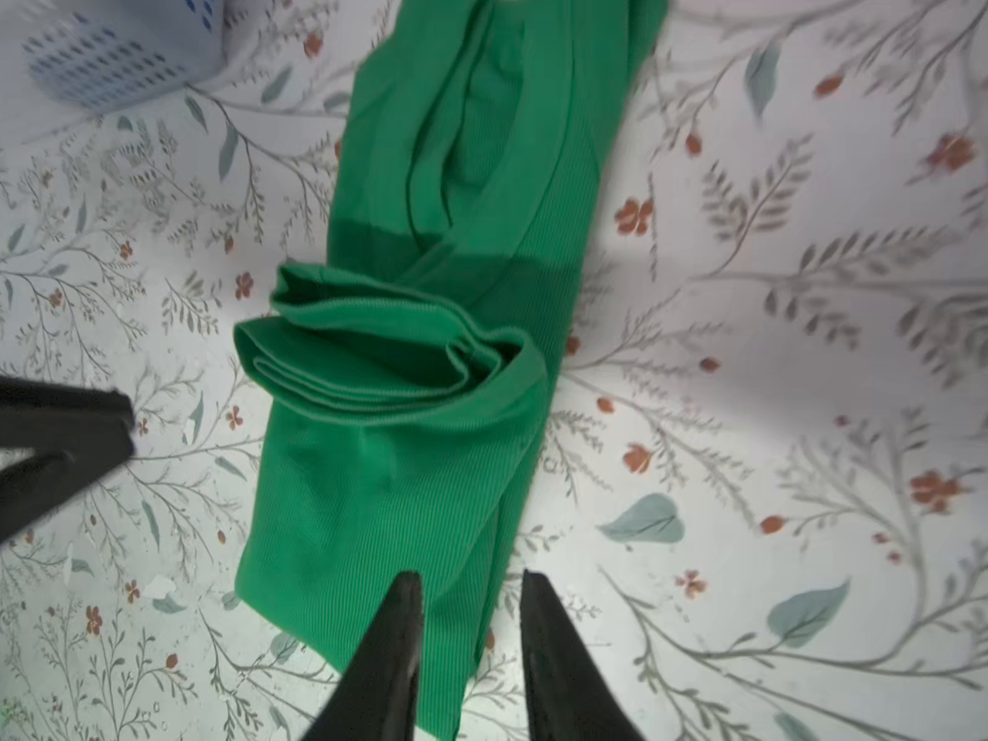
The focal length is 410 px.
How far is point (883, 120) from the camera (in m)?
0.158
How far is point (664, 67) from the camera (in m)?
0.190
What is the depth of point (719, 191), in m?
0.177
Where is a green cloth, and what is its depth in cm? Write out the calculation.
Position in the image: (403, 359)
Opposite edges: (274, 291), (558, 371)
Size in pixels = sqrt((558 - 274)**2 + (371 - 291)**2) = 295 px
Physical size ~ 13.2 cm
Depth = focal length * physical size / size in pixels = 410 * 13.2 / 295 = 18.3 cm
